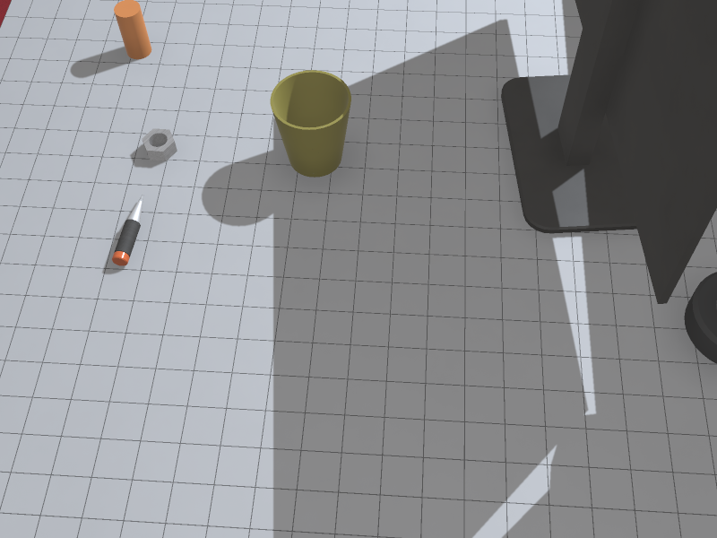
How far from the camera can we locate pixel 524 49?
1090mm

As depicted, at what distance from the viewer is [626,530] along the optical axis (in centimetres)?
77.0

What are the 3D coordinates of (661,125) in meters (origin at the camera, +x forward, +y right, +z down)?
(0.758, 0.255, -0.120)

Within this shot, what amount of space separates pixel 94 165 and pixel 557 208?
506 mm

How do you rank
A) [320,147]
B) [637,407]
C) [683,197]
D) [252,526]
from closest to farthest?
[683,197] → [252,526] → [637,407] → [320,147]

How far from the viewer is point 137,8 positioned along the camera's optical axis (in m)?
1.044

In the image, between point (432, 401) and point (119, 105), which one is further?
point (119, 105)

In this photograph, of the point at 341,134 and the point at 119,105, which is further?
the point at 119,105

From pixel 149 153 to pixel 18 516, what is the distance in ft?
1.330

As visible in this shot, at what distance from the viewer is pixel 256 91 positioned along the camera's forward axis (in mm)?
1058

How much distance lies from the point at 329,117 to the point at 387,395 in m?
0.324

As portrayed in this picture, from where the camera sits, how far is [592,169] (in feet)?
3.197

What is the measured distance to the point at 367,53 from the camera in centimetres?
109.0

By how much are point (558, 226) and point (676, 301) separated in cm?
13.8

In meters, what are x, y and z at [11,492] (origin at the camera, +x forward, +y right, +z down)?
(0.796, -0.306, 0.197)

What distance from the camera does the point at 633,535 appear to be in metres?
0.768

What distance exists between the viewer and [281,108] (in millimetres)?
956
